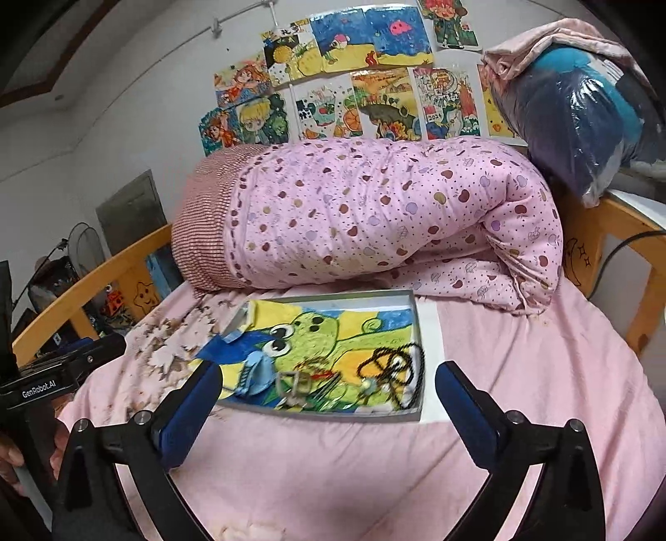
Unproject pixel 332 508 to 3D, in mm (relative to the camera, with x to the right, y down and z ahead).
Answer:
(4, 231, 197)

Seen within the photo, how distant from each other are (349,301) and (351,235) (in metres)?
0.13

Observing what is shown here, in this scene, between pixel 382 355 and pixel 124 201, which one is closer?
pixel 382 355

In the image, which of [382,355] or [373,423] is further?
[382,355]

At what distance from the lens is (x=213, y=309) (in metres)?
0.62

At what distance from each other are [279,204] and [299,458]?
460 mm

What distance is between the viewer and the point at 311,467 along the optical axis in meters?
0.25

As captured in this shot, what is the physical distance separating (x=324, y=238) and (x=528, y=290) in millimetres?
374

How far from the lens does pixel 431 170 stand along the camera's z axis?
36.3 centimetres

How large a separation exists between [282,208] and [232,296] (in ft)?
0.92

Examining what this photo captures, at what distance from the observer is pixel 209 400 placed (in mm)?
93

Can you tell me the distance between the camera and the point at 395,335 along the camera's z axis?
0.41 m

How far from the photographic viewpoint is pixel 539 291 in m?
0.32

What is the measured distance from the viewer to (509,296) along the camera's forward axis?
0.36 metres

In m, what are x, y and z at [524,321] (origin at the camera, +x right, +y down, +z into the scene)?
(0.321, 0.052, 0.327)

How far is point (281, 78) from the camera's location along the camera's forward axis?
2.791 feet

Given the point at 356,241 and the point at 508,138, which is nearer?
the point at 356,241

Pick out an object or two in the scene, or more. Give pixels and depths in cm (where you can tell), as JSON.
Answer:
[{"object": "wooden bed rail", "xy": [96, 274]}, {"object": "rolled pink dotted quilt", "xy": [374, 212], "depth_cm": 40.3}, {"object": "shallow grey tray", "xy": [333, 414], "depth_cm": 27.9}, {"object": "light blue hair clip", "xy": [256, 372], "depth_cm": 35.8}, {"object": "black bead chain", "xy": [393, 366]}]
